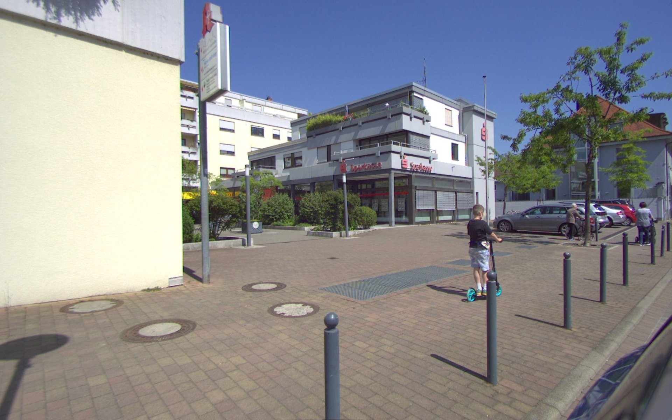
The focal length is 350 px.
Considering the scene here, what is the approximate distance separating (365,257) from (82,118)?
6.97 meters

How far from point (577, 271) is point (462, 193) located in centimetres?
2031

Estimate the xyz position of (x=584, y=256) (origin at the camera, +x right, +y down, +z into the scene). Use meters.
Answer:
(7.17, 1.39, 9.85)

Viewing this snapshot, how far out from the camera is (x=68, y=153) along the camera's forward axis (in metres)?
5.15

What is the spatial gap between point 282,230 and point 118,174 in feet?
59.5

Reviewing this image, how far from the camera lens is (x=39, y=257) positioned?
488 cm

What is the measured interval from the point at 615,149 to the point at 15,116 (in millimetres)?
42775

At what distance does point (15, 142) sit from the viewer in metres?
4.75

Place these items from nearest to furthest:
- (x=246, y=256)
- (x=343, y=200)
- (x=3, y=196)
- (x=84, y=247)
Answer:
(x=3, y=196) → (x=84, y=247) → (x=246, y=256) → (x=343, y=200)

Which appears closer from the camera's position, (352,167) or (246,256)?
(246,256)

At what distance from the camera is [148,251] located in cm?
587

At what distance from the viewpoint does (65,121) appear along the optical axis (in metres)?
5.12

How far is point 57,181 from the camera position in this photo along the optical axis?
199 inches

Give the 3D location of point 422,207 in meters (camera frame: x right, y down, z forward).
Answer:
(6.14, 0.09, 23.43)

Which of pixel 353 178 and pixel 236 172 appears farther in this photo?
pixel 236 172

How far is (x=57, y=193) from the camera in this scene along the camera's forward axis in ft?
16.6

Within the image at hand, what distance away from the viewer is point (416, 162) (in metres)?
23.0

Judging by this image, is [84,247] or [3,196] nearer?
[3,196]

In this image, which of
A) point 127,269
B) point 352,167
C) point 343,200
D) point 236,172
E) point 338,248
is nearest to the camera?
point 127,269

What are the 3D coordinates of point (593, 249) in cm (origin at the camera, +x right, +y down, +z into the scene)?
(842, 135, 1115)

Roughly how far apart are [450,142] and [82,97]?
85.7ft

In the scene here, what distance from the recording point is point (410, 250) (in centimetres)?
1095

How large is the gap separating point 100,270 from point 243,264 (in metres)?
3.47
